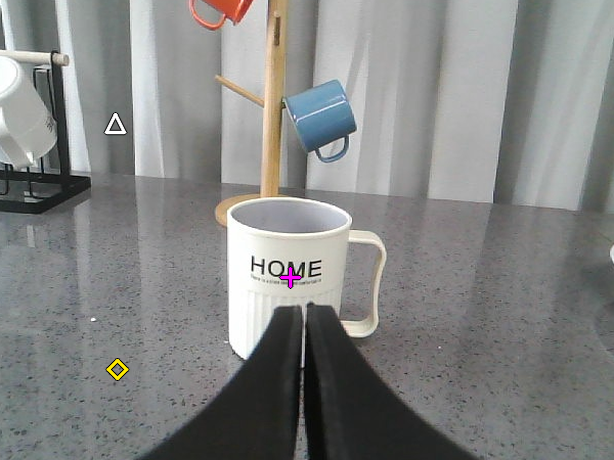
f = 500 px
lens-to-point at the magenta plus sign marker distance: 30.7 centimeters
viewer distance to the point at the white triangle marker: 78.9 centimeters
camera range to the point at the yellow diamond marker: 32.3 centimeters
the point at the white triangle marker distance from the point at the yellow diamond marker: 56.1 centimeters
